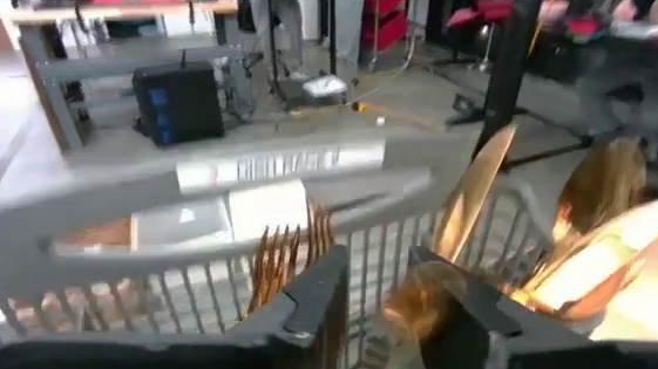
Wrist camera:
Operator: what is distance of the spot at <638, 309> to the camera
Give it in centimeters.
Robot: around 34.1 cm
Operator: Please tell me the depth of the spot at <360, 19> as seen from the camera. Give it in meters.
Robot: around 3.475 m
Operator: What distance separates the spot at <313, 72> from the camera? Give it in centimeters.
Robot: around 356.7 cm
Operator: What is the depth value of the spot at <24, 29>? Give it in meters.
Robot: around 2.196 m
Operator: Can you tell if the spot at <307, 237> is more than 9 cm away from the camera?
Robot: yes
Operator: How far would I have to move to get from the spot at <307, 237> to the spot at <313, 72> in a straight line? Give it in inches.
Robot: around 140.0 in
